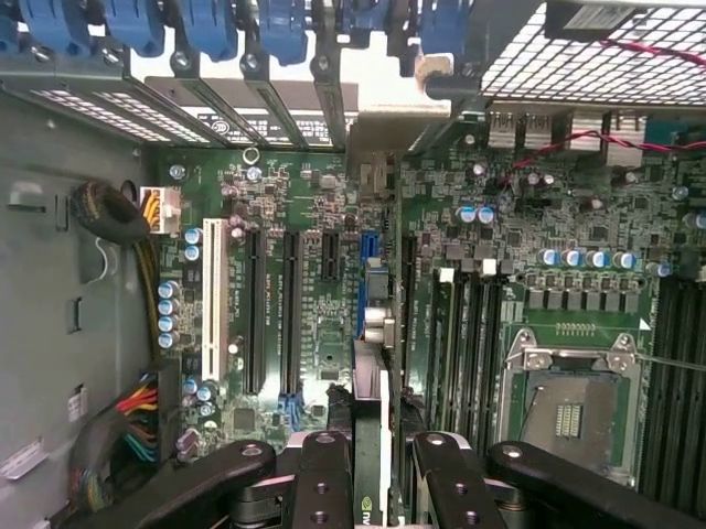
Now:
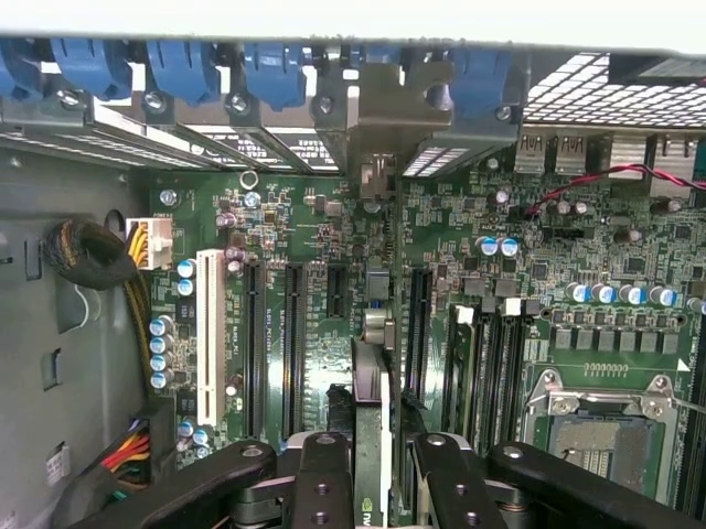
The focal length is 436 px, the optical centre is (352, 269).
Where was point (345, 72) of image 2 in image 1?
[339, 36]
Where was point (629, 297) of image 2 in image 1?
[593, 260]
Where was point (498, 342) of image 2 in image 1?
[477, 304]
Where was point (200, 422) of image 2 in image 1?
[204, 378]
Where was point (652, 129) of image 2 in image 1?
[606, 105]
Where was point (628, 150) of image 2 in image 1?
[586, 125]
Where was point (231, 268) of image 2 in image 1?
[234, 234]
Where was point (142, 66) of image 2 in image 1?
[173, 30]
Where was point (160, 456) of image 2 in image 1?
[167, 410]
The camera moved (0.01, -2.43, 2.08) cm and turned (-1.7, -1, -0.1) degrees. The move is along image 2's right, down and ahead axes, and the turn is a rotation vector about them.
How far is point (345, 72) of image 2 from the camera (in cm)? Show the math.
Same point in image 1: (339, 36)
Lens distortion: small
With the camera's turn undone = (339, 36) rotated by (1.7, 1, 0.1) degrees = (347, 19)
Disparity in y = 19 - 72 = -53 px
Pixels from centre = 19 - 269 = -250 px
Depth = (focal length * move down - pixels from centre * move ahead) / disparity = (436 * (-2.43) - (-250) * 2.08) / (-53) = (-1059.48 - (-520)) / (-53) = -539.48 / (-53) = 10.2 cm
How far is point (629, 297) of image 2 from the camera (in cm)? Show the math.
Same point in image 1: (593, 260)
Lens distortion: small
With the camera's turn undone = (593, 260) rotated by (1.7, 1, 0.1) degrees = (603, 247)
Disparity in y = 247 - 297 = -50 px
Pixels from centre = 247 - 269 = -22 px
Depth = (focal length * move down - pixels from centre * move ahead) / disparity = (436 * (-2.43) - (-22) * 2.08) / (-50) = (-1059.48 - (-45.76)) / (-50) = -1013.72 / (-50) = 20.3 cm
